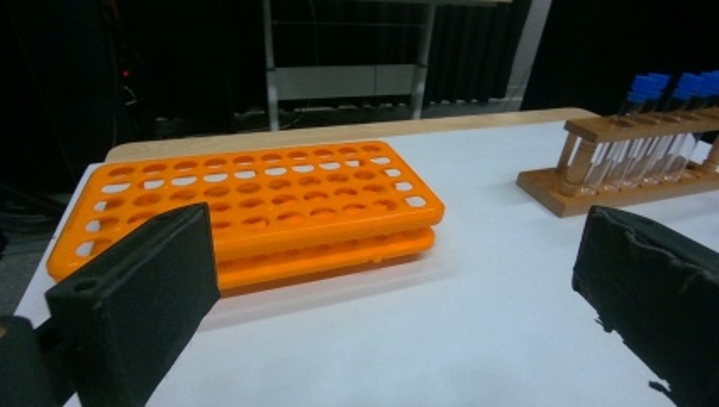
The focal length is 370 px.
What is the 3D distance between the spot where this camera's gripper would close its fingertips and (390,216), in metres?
0.14

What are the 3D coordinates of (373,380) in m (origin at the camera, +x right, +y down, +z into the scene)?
(0.008, 0.097, 0.202)

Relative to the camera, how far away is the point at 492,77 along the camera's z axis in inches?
102.60

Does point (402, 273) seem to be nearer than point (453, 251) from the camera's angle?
Yes

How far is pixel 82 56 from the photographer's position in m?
1.12

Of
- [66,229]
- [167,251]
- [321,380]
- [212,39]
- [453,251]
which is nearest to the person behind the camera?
[167,251]

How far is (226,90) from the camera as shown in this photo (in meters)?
1.58

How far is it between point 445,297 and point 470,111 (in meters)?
2.44

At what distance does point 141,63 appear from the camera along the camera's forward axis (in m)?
1.77

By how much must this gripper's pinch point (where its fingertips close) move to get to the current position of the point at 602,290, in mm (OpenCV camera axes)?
(45, 12, -32)

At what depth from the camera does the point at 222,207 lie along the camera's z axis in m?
0.26

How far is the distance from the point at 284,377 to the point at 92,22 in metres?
1.34

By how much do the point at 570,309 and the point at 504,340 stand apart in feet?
0.20

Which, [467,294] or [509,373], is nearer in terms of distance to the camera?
[509,373]

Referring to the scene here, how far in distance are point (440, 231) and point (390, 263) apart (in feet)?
0.21

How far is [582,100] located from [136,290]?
156.9cm

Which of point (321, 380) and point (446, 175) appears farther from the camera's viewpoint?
point (446, 175)

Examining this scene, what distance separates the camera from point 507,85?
272.3cm

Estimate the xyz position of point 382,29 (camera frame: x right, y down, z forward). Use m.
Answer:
(0.128, -0.988, 2.077)

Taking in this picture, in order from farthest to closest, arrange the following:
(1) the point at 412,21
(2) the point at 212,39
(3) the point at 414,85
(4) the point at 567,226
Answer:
(1) the point at 412,21 → (3) the point at 414,85 → (2) the point at 212,39 → (4) the point at 567,226

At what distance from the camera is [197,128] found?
1.92 meters

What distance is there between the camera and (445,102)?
2.57 m

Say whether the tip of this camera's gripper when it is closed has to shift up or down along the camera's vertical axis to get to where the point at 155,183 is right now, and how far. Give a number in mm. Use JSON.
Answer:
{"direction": "up", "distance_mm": 23}

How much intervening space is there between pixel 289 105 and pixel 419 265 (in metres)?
2.10

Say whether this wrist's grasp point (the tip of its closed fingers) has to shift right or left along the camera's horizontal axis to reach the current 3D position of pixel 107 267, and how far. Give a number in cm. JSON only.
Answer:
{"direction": "left", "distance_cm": 5.1}

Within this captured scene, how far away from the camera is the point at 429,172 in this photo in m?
0.41

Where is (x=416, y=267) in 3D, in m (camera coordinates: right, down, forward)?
(0.043, 0.048, 0.282)
